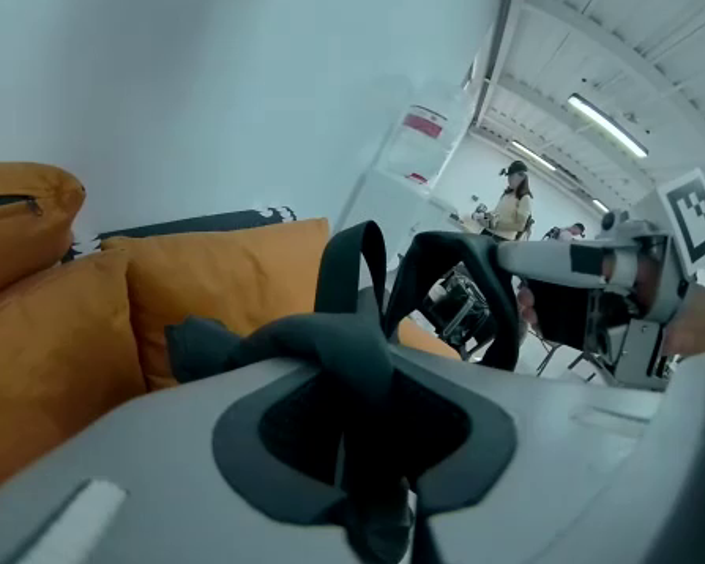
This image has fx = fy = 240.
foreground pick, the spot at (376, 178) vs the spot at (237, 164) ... The spot at (237, 164).
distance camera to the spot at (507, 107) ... 321 centimeters.
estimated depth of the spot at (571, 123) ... 220 centimeters.
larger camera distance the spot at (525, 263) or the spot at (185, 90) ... The spot at (185, 90).
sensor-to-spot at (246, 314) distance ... 37 centimeters.
